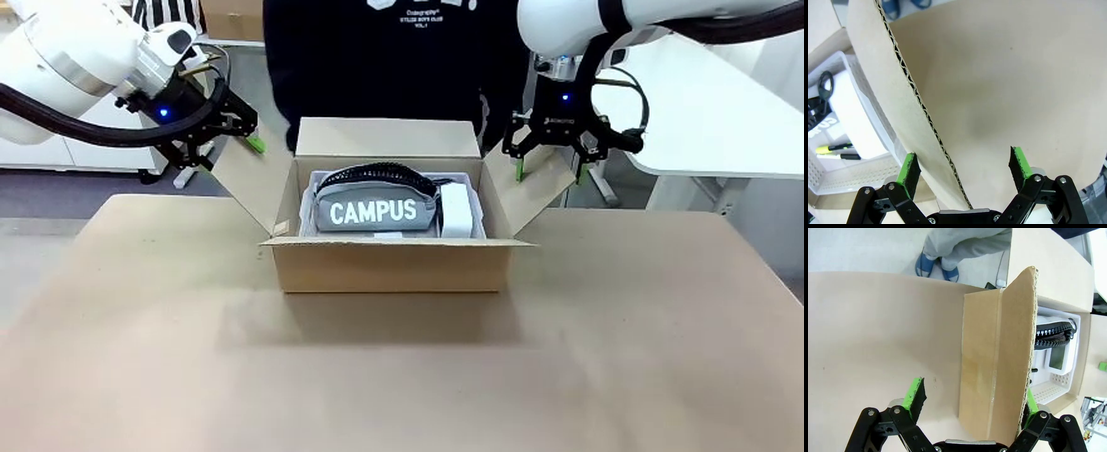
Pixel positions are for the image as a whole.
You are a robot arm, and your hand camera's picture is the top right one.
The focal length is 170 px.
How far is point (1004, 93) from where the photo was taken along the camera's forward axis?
25.8 centimetres

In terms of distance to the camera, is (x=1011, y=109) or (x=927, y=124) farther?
(x=1011, y=109)

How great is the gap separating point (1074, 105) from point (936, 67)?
0.824 ft

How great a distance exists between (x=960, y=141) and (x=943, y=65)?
5.23 inches

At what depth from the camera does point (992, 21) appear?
0.22 meters

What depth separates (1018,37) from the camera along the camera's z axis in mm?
224

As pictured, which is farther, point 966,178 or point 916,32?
point 966,178

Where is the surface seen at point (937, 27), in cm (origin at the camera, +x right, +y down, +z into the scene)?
(-2.5, -13.3, 22.9)

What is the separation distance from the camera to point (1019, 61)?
23.8cm

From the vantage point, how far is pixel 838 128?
280 millimetres

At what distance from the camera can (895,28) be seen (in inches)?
9.16

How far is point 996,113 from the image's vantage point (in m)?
0.27

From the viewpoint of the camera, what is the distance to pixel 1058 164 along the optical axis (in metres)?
0.30

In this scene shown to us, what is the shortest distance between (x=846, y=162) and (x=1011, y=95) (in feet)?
1.18

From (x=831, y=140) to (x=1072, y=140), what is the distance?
1.625ft

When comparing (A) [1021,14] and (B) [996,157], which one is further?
(B) [996,157]

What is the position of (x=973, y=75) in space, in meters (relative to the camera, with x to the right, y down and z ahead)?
(0.029, -0.063, 0.252)
